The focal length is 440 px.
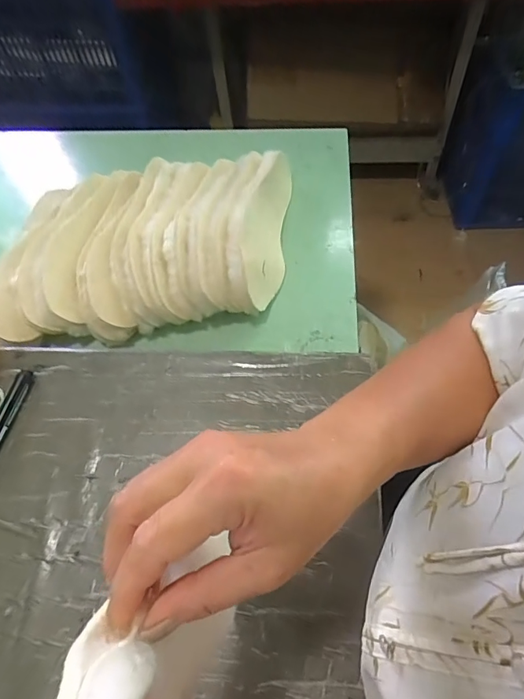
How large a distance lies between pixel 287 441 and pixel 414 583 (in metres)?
0.133

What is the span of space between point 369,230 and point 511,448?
4.883 ft

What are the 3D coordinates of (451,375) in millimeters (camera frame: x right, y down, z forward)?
(132, 18, 305)

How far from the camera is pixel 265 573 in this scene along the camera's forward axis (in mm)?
197

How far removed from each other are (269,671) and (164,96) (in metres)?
1.550

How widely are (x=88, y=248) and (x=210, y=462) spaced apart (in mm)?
477

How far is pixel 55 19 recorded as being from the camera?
3.962 ft

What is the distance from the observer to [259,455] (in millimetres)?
203

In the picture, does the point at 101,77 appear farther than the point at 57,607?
Yes

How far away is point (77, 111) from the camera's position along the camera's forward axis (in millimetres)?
1437

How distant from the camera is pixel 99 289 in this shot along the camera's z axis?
550 millimetres

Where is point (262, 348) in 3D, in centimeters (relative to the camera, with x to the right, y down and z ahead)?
(0.1, -0.2, 58.2)

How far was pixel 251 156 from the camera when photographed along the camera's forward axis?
65.5 cm

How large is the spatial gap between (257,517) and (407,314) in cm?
134.4

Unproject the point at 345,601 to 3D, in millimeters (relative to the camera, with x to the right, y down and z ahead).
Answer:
(71, 214, 377)

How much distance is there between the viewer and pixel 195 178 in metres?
0.664

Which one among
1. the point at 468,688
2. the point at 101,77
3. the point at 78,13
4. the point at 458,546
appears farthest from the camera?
the point at 101,77

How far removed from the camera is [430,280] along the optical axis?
1.512 metres

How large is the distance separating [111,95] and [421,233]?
1.123m

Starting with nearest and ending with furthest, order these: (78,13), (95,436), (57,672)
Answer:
(57,672) → (95,436) → (78,13)

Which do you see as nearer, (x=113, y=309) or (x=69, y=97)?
(x=113, y=309)

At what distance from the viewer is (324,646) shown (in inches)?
14.38

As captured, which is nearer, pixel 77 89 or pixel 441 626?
pixel 441 626
